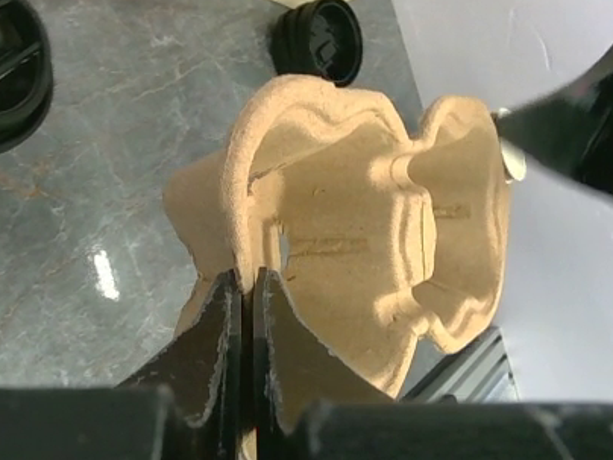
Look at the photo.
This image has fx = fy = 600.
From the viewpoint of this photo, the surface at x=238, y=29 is 22 in away.
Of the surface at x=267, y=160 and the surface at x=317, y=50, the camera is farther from the surface at x=317, y=50.
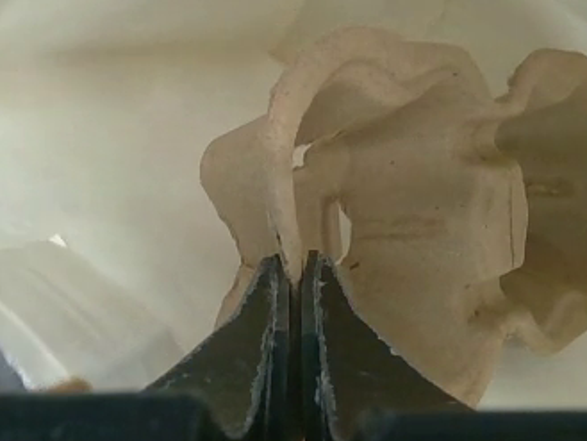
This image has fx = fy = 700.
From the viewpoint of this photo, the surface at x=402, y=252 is 8 in away.
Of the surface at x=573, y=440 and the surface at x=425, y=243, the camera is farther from the surface at x=425, y=243.
